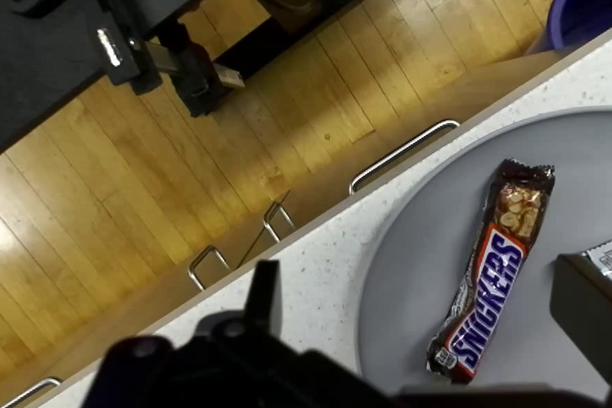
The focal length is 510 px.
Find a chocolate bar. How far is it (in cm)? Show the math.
Position in the image: (522, 185)
Opposite edges: (469, 261), (515, 278)
Size in the image = √((515 − 469)² + (278 − 261)²) = 49 px
Physical size ≈ 2.5 cm
Distance from the camera = focal length × physical size ÷ size in the image = 510 × 2.5 ÷ 49 = 26.0 cm
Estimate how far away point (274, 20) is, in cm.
102.7
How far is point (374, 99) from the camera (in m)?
1.135
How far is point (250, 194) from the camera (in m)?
1.200
